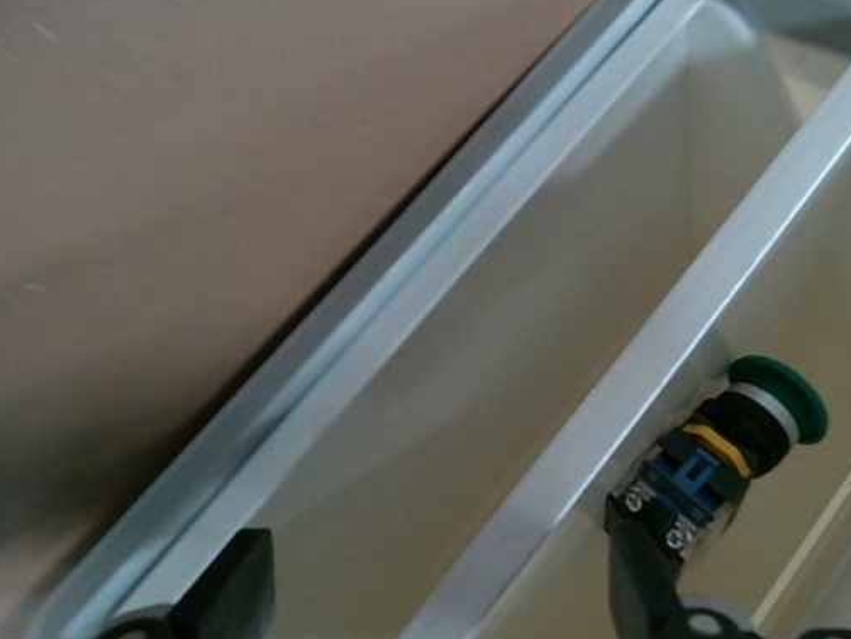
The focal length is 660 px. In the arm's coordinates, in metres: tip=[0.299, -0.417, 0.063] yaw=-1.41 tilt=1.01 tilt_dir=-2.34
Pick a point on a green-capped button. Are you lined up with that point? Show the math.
Green-capped button: at (729, 448)
Going straight down, the gripper lands at: (443, 547)
Gap right in the picture ≈ 0.099 m
Gap up in the picture ≈ -0.037 m, ignoring height (the point only appears above the landing spot because of the viewpoint)
Picture right, in the arm's axes = (cos(yaw), sin(yaw)) = (cos(-1.41), sin(-1.41)) = (0.160, -0.987)
Picture up, in the arm's axes = (-sin(yaw), cos(yaw)) = (0.987, 0.160)
Move = gap right * picture right + gap up * picture up = 0.099 * (0.160, -0.987) + (-0.037) * (0.987, 0.160) = (-0.021, -0.104) m
Target = tip + move = (0.299, -0.417) + (-0.021, -0.104) = (0.278, -0.521) m
Length of the move = sqrt((-0.021)^2 + (-0.104)^2) = 0.106 m
Lined up (within 0.02 m)? 0.106 >= 0.02, so no
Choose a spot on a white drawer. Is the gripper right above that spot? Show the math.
White drawer: at (499, 392)
Going straight down, the gripper lands at: (443, 547)
Gap right in the picture ≈ 0.064 m
Gap up in the picture ≈ -0.044 m, ignoring height (the point only appears above the landing spot because of the viewpoint)
Picture right, in the arm's axes = (cos(yaw), sin(yaw)) = (cos(-1.41), sin(-1.41)) = (0.160, -0.987)
Picture up, in the arm's axes = (-sin(yaw), cos(yaw)) = (0.987, 0.160)
Move = gap right * picture right + gap up * picture up = 0.064 * (0.160, -0.987) + (-0.044) * (0.987, 0.160) = (-0.033, -0.070) m
Target = tip + move = (0.299, -0.417) + (-0.033, -0.070) = (0.266, -0.487) m
Length of the move = sqrt((-0.033)^2 + (-0.070)^2) = 0.077 m
Lined up (within 0.02 m)? 0.077 >= 0.02, so no
